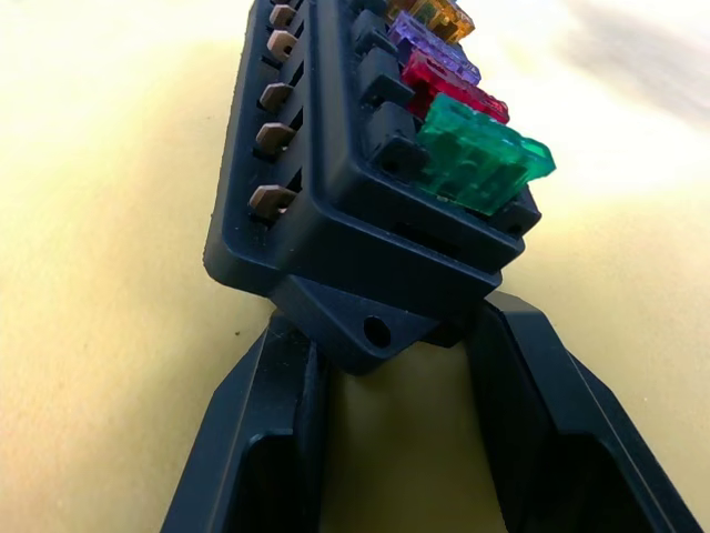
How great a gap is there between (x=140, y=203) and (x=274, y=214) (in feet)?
0.17

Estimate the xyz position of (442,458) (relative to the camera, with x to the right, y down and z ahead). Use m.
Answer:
(0.017, 0.037, 0.082)

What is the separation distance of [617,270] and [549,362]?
72 mm

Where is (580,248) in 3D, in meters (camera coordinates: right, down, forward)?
(0.066, -0.005, 0.125)

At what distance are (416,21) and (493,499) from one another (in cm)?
10.1

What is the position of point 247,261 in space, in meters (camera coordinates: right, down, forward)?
(-0.016, -0.001, 0.065)

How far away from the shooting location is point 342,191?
0.203 ft

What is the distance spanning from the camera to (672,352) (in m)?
0.11

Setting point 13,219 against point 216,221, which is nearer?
point 216,221

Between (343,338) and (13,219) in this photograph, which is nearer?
(343,338)

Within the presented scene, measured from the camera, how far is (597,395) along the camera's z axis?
6.4cm

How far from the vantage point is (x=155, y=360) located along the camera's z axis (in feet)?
0.27

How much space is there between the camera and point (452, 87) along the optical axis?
7.8 centimetres

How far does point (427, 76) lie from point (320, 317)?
48mm

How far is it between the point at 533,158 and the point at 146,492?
8.5 cm

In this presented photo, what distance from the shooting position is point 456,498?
0.256 feet

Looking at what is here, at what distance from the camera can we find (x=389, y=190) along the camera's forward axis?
6.3 centimetres

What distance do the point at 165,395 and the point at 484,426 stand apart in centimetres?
6.1

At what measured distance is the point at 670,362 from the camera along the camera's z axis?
0.11 metres

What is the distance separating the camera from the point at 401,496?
0.08 meters
